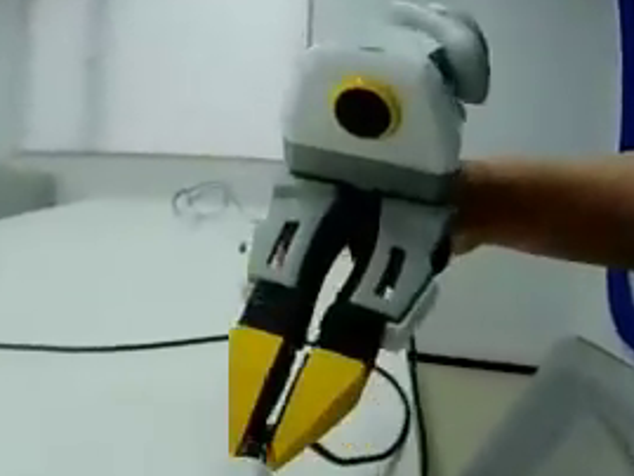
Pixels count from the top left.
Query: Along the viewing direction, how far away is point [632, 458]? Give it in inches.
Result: 8.2 in
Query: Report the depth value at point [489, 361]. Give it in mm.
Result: 2435 mm
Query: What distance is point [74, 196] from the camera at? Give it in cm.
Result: 260.8 cm
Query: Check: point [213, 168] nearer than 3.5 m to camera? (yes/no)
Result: yes
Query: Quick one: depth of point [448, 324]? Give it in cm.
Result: 243.9 cm
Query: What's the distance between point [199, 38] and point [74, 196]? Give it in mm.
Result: 1137 mm
